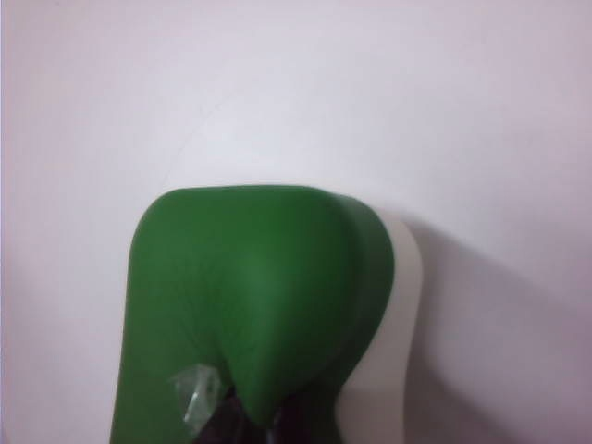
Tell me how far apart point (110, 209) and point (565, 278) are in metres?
0.222

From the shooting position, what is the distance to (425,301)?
0.138 meters

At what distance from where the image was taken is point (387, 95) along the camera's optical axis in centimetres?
15.4

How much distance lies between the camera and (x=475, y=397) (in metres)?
0.126

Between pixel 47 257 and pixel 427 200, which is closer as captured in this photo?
pixel 427 200

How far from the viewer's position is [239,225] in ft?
0.339

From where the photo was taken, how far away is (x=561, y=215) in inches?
4.70

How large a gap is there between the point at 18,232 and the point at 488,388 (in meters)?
0.315

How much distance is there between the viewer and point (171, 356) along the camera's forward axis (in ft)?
0.372

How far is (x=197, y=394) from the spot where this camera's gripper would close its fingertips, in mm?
19

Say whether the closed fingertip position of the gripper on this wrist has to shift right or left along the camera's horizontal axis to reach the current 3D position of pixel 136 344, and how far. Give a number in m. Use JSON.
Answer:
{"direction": "left", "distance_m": 0.043}

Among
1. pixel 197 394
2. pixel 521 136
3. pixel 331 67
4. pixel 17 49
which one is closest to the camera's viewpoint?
pixel 197 394

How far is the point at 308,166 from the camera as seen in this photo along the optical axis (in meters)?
0.170

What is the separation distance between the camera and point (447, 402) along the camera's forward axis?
131 mm

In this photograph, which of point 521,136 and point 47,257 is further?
point 47,257

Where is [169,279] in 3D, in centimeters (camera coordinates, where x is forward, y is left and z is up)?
(11.4, 3.6, -1.6)

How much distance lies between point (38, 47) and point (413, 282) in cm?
33.4

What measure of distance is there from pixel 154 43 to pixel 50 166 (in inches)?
4.70

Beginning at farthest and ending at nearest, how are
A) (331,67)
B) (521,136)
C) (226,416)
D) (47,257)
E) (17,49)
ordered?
1. (17,49)
2. (47,257)
3. (331,67)
4. (521,136)
5. (226,416)

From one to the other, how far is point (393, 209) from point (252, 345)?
0.248 feet

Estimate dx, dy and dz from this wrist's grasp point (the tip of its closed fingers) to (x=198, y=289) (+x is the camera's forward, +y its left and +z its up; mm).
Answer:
(11, 17, 20)

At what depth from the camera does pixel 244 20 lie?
0.198 metres

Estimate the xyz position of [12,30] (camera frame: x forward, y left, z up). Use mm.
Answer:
(351, 242, 159)

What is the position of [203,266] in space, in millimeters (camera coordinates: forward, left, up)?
(105, 24, -12)

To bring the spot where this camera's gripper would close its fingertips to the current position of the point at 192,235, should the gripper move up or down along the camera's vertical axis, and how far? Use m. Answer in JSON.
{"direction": "up", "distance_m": 0.033}

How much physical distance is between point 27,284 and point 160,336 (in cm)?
22.2
